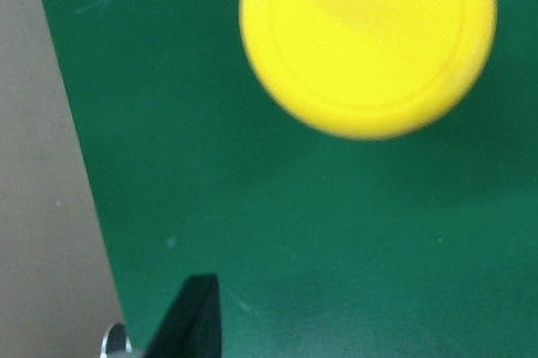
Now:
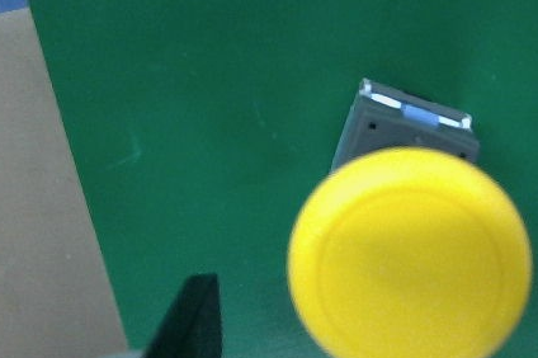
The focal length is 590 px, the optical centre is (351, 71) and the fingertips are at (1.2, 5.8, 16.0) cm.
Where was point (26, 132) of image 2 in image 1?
[19, 75]
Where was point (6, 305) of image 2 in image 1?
out of view
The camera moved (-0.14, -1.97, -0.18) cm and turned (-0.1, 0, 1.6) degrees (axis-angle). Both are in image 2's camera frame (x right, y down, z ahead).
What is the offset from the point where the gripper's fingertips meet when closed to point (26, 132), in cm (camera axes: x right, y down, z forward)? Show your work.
Same point in image 1: (19, 75)
Lens distortion: small
With the camera's turn undone = (19, 75) rotated by (0.1, 0, -1.6) degrees = (19, 83)
Parallax in y = 83 - 132 = -49 px
Pixels from centre = 83 - 71 = 12 px
Depth = (focal length · move down - pixels from centre · move ahead) / parallax = (590 · (-1.97) - 12 · (-0.18)) / (-49) = (-1162.3 - (-2.16)) / (-49) = -1160.14 / (-49) = 23.7 cm
Right of the camera = (x - centre x) · depth / focal length = (26 - 351) · 23.7 / 590 = -13.1 cm
Down from the camera = (y - centre y) · depth / focal length = (132 - 71) · 23.7 / 590 = 2.5 cm
From the fingertips = (right, down, depth) - fingertips = (-13.1, 2.5, 23.7) - (1.2, 5.8, 16.0) = (-14.3, -3.3, 7.7) cm
Between the fingers? no
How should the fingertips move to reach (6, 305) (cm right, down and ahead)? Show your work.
Same point in image 1: out of view, so can't triangulate
Depth by eye ≈ 24.8 cm
Right of the camera = (x - centre x) · depth / focal length = (6 - 351) · 24.8 / 590 = -14.5 cm
Down from the camera = (y - centre y) · depth / focal length = (305 - 71) · 24.8 / 590 = 9.8 cm
From the fingertips = (right, down, depth) - fingertips = (-14.5, 9.8, 24.8) - (1.2, 5.8, 16.0) = (-15.7, 4.0, 8.8) cm
Between the fingers? no
